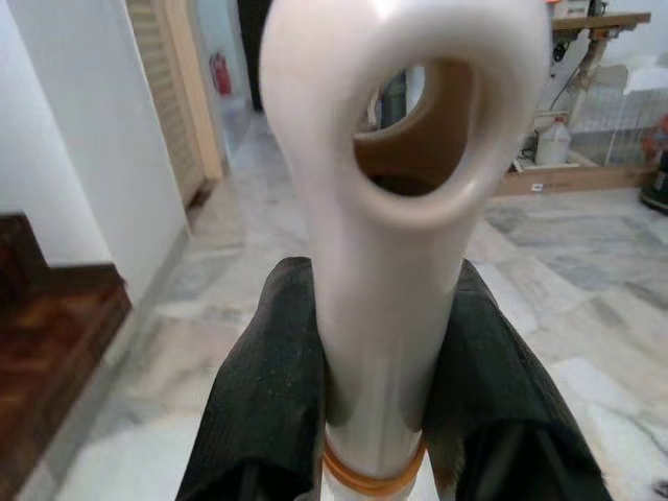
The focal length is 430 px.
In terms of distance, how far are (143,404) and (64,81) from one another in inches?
31.49

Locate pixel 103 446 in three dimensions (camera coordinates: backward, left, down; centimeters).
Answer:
(-95.2, 53.1, 44.4)

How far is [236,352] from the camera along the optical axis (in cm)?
7.8

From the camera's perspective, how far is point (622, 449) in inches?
35.26

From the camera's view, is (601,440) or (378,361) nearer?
(378,361)

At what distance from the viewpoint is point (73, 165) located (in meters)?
1.016

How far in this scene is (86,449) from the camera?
0.948 meters

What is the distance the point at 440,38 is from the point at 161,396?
3.859ft

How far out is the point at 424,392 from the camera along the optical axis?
73 mm

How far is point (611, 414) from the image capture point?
37.68 inches

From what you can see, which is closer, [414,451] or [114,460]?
[414,451]

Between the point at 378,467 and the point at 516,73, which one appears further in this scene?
the point at 378,467

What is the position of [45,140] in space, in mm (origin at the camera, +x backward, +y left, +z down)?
(-979, 682, -251)

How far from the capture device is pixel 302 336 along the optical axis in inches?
2.56

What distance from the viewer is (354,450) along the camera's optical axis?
0.080m

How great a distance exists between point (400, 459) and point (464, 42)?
0.075m

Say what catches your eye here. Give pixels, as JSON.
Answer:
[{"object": "upright broom handle", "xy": [391, 210]}]
